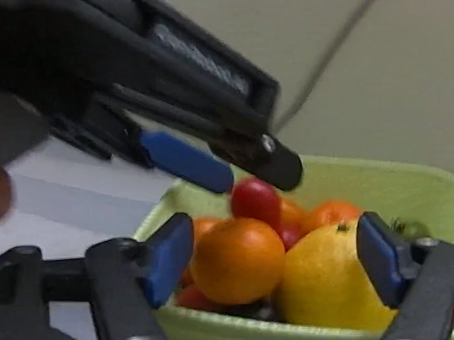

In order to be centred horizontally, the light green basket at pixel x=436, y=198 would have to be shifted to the left.
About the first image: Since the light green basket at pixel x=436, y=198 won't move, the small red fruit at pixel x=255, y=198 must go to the right in the image to meet it.
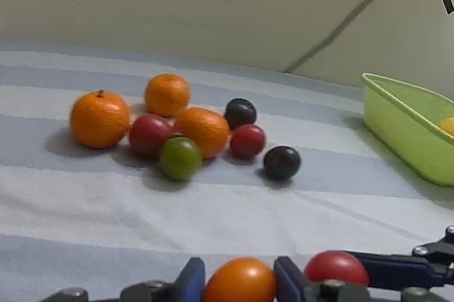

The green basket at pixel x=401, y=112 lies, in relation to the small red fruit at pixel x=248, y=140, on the right side of it in the image.
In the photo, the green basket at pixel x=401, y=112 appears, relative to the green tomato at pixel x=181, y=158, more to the right.
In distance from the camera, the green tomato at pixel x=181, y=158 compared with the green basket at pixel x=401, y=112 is closer.
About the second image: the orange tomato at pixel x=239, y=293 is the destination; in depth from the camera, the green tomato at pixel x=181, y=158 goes closer
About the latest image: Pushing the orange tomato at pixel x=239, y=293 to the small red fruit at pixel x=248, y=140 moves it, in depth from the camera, farther
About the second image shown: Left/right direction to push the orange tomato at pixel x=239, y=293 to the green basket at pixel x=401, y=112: right.
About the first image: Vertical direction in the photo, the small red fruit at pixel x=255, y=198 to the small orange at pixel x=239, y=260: down.
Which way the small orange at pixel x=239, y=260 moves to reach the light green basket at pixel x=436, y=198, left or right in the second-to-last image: right.
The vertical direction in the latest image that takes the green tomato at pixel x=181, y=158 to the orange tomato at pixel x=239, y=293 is down.
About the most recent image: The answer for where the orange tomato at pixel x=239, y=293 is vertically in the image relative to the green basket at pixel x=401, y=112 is down.
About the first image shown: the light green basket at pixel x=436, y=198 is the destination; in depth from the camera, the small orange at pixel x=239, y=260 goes farther
